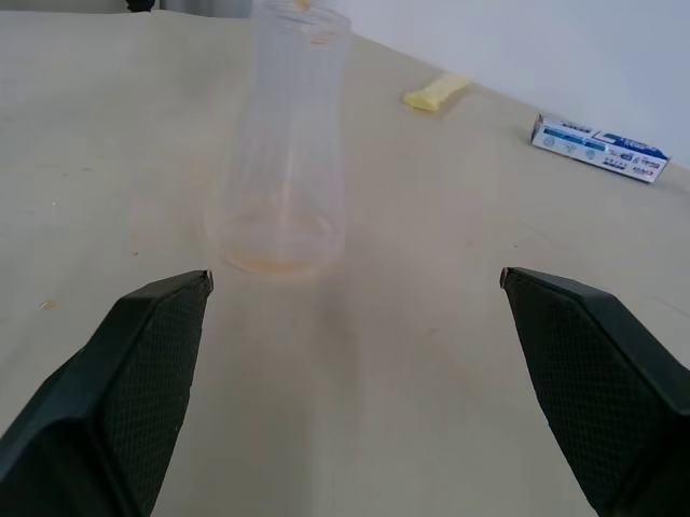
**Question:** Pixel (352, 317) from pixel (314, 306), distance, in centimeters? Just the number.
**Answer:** 2.2

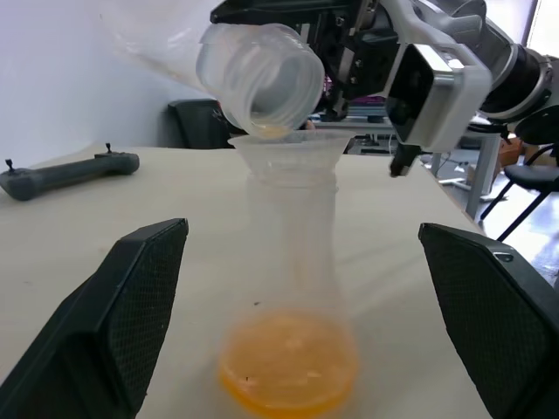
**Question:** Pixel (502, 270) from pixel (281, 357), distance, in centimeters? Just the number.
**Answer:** 18.6

